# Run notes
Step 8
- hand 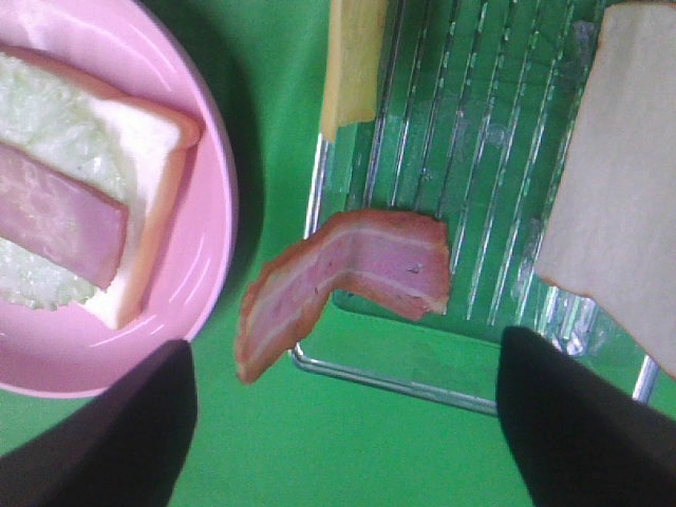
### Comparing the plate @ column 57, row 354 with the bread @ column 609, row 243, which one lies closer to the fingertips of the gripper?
The bread

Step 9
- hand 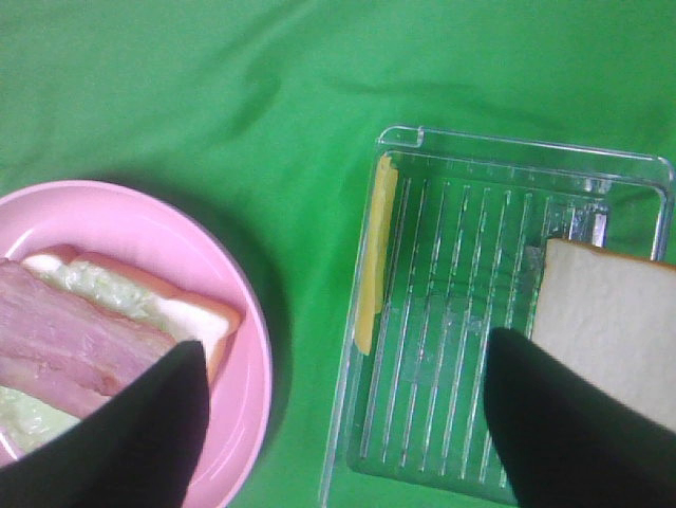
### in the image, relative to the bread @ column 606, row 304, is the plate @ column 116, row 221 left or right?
Left

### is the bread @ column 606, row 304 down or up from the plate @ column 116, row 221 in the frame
Down

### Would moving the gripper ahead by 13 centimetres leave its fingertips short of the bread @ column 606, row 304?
No

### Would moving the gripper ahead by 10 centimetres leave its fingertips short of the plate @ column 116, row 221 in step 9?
Yes

